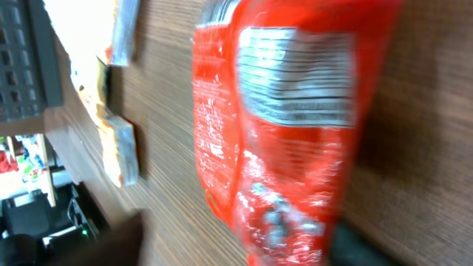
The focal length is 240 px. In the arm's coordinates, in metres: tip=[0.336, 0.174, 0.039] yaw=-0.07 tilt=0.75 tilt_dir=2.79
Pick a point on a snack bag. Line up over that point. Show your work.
Snack bag: pixel (288, 52)
Spot straight below the gripper: (258, 204)
Error right in the image ≈ 0.015 m
Error up in the image ≈ 0.063 m
Image right, in the arm's axes = (cos(yaw), sin(yaw)) = (cos(-0.07), sin(-0.07)) = (0.998, -0.070)
Image up, in the arm's axes = (-sin(yaw), cos(yaw)) = (0.070, 0.998)
Move = error right · image right + error up · image up = 0.015 · (0.998, -0.070) + 0.063 · (0.070, 0.998) = (0.019, 0.062) m
Target = tip + move = (0.336, 0.174) + (0.019, 0.062) = (0.355, 0.236) m
Length of the move = √(0.019² + 0.062²) = 0.065 m
Lined up before the move (within 0.02 m)? 0.065 ≥ 0.02, so no
